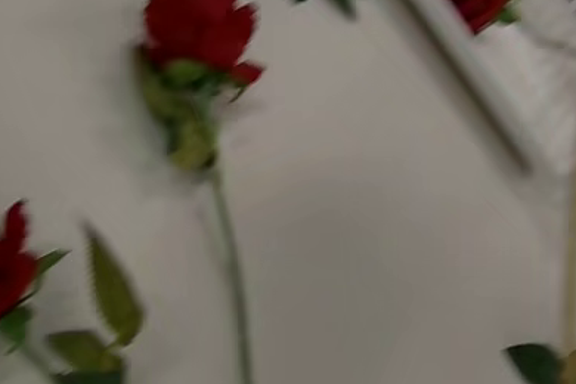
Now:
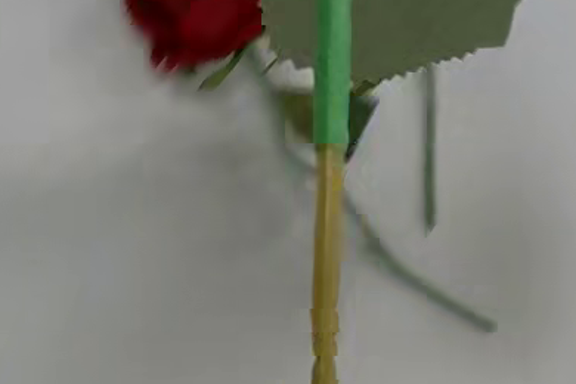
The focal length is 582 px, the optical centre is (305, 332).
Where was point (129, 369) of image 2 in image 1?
out of view
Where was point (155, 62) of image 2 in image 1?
out of view
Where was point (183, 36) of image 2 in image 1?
out of view
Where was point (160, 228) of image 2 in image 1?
out of view
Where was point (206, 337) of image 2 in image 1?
out of view
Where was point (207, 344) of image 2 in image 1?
out of view
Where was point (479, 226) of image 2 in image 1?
out of view
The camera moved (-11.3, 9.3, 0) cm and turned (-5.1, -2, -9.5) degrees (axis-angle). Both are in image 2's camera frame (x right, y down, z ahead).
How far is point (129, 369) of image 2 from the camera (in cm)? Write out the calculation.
Same point in image 1: out of view, so can't triangulate
Estimated depth ≈ 27.0 cm
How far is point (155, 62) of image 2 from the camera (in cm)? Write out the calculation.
Same point in image 1: out of view, so can't triangulate
Estimated depth ≈ 28.0 cm
